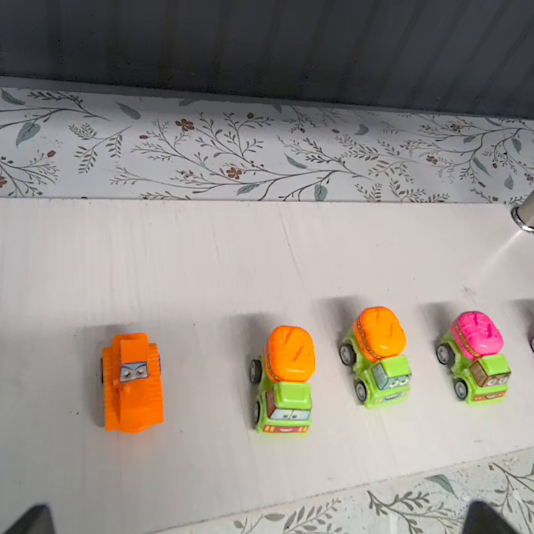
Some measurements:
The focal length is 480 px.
true width of the orange vehicle near (132, 369):
2.8 cm.
